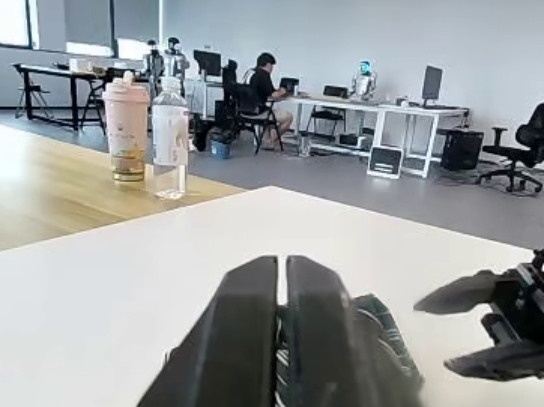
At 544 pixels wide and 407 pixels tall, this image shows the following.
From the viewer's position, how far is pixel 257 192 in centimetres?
83.5

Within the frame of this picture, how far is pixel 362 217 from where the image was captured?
2.537 ft

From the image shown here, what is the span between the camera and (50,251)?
0.494 meters

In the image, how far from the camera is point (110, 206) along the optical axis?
2.403ft

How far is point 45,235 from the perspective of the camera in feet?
1.921

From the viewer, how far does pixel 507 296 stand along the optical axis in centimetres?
28.6

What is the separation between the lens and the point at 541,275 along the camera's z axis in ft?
0.903
